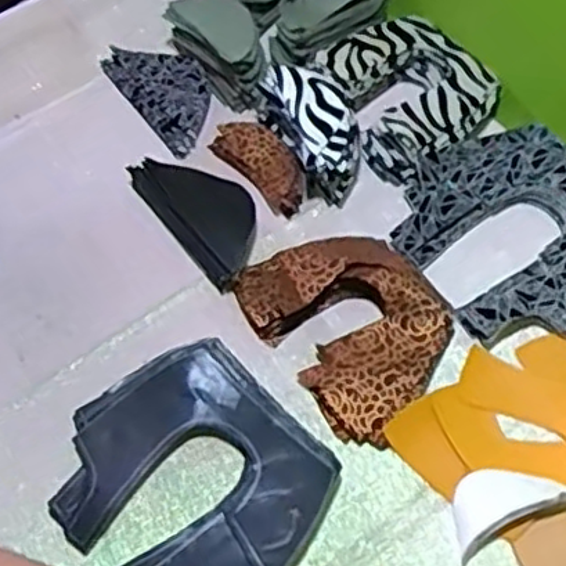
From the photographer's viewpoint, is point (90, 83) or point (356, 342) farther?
point (90, 83)

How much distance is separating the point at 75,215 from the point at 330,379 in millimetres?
311

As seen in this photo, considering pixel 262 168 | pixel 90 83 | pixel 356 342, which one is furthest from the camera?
pixel 90 83

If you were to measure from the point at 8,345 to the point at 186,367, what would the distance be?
17.2cm

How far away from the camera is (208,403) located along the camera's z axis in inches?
26.00

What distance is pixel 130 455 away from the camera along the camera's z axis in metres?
0.651

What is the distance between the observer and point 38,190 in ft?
2.714

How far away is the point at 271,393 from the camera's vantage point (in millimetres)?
685

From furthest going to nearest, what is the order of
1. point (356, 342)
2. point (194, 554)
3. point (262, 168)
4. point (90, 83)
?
point (90, 83), point (262, 168), point (356, 342), point (194, 554)

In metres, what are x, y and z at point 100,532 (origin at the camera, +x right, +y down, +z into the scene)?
(-0.140, 0.190, 0.639)

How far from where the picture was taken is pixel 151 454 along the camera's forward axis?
2.137 feet

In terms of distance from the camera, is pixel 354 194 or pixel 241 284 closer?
pixel 241 284

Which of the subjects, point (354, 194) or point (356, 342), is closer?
point (356, 342)

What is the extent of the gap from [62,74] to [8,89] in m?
0.060

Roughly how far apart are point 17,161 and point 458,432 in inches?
19.99

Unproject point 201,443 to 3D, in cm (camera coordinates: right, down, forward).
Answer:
(-6.6, 12.9, 67.3)

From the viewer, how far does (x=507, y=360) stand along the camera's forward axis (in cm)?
70.5

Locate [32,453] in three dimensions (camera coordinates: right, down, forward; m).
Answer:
(-0.205, 0.139, 0.674)

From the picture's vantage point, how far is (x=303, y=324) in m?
0.735

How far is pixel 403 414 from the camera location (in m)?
0.683

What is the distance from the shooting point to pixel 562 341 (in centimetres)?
70.6

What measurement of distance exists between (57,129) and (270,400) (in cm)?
39.1

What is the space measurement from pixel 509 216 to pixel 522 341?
4.78 inches
